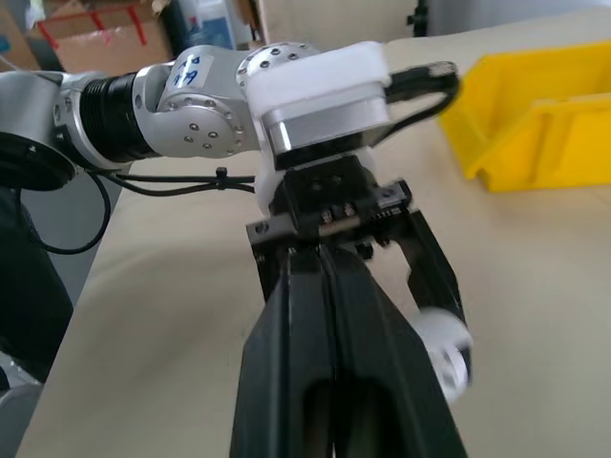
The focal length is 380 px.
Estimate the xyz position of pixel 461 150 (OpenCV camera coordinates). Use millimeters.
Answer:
(141, -68, 326)

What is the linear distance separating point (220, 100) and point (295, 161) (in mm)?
88

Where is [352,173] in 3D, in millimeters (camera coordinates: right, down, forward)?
(22, -23, 158)

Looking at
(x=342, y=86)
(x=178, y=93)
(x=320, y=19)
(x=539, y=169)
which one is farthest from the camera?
(x=320, y=19)

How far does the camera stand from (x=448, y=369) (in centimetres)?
12.7

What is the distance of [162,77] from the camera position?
239 millimetres

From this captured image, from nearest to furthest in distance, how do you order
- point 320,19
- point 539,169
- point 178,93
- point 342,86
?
point 342,86 → point 178,93 → point 539,169 → point 320,19

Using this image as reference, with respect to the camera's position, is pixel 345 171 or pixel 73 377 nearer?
pixel 345 171

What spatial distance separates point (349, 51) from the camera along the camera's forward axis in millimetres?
131

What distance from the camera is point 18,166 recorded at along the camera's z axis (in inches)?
9.54

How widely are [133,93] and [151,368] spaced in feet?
0.554

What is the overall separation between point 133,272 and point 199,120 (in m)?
0.142

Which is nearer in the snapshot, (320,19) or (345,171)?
(345,171)

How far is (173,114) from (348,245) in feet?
0.449

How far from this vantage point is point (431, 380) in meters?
0.060

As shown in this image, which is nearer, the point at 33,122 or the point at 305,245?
the point at 305,245

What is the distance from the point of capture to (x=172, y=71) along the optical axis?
235mm

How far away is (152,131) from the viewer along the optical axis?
23.6cm

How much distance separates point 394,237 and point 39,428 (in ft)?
0.721

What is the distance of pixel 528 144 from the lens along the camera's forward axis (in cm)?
29.1

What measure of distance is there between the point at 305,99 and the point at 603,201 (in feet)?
0.928

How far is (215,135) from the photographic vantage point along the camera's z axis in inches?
9.27

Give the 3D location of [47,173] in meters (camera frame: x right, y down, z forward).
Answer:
(-0.170, -0.037, 0.251)
